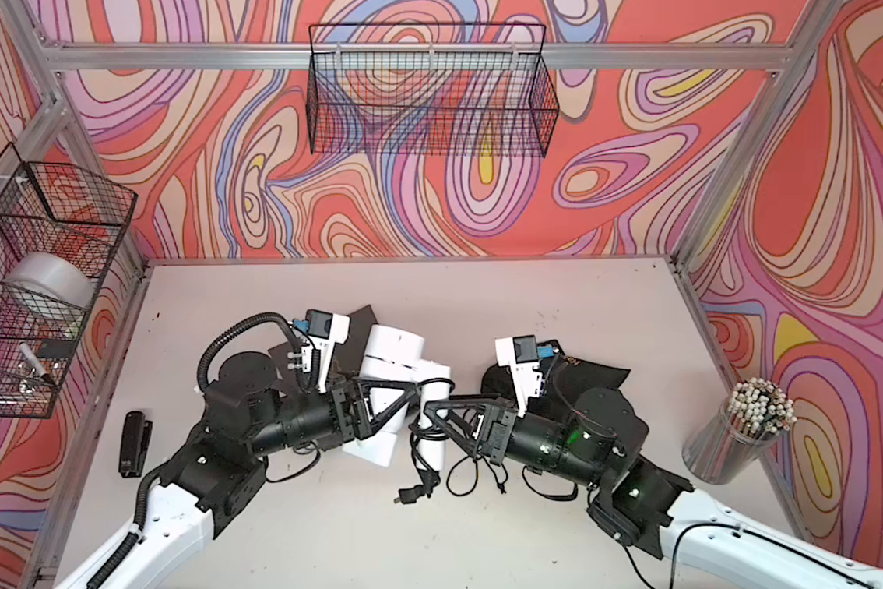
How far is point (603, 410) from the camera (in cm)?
56.8
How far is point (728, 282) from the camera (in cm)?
111.0
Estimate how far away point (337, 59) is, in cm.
89.3
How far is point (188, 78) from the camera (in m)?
0.96
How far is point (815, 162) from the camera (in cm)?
86.5
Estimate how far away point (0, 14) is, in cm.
83.1
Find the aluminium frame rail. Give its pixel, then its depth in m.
(58, 55), 0.891 m
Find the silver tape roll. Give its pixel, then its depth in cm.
(40, 269), 77.1 cm
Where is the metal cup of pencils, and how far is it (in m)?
(755, 411), 0.784 m
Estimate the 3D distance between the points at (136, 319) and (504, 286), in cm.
75.2
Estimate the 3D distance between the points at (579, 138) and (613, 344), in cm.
39.2
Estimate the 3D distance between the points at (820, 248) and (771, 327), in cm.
17.8
